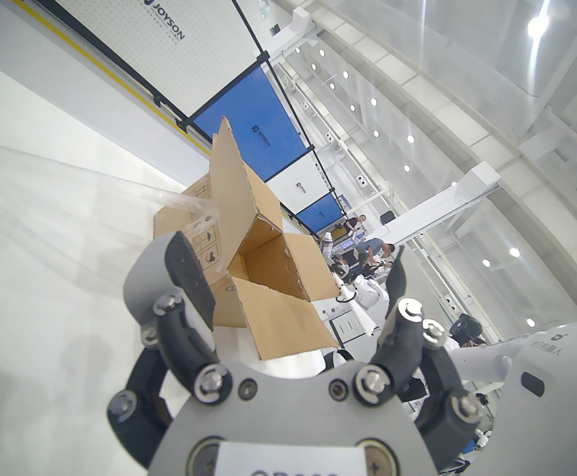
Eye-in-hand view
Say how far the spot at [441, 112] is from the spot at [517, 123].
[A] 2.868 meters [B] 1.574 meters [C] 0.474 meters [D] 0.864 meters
B
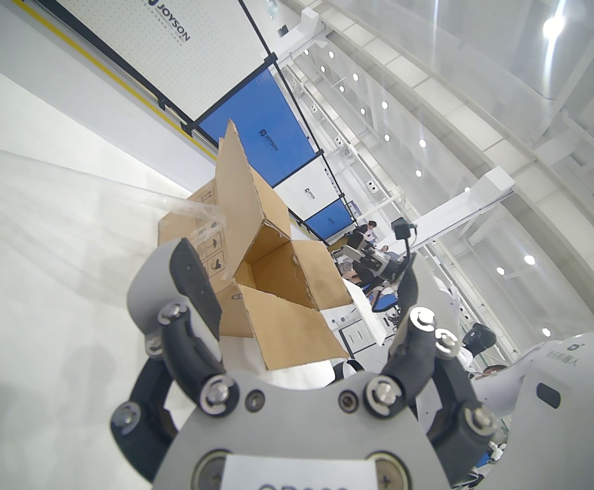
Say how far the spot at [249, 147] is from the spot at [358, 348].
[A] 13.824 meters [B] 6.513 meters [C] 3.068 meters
C
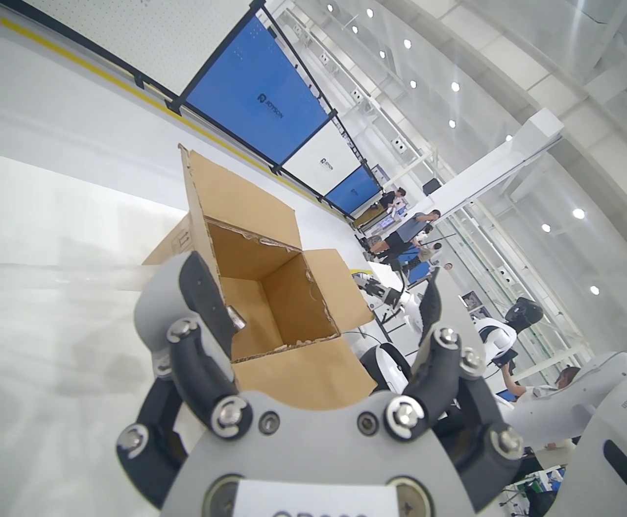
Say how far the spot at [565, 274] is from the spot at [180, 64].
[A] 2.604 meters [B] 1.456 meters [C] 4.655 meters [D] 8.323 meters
D
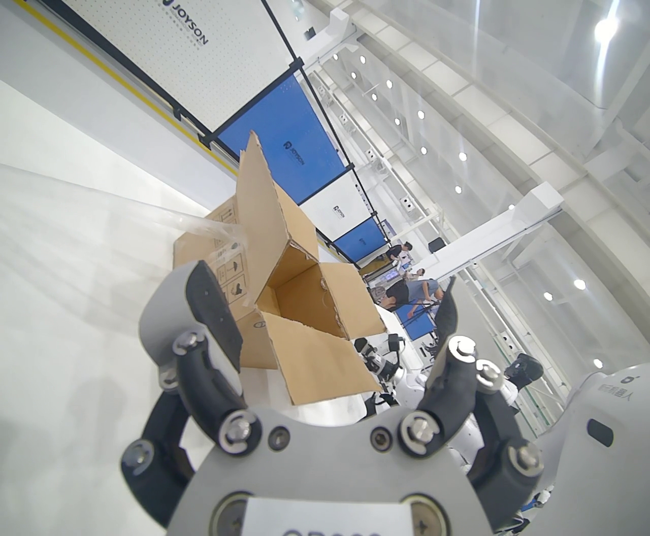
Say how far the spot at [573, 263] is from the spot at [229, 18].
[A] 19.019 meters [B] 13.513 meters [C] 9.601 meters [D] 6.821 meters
D
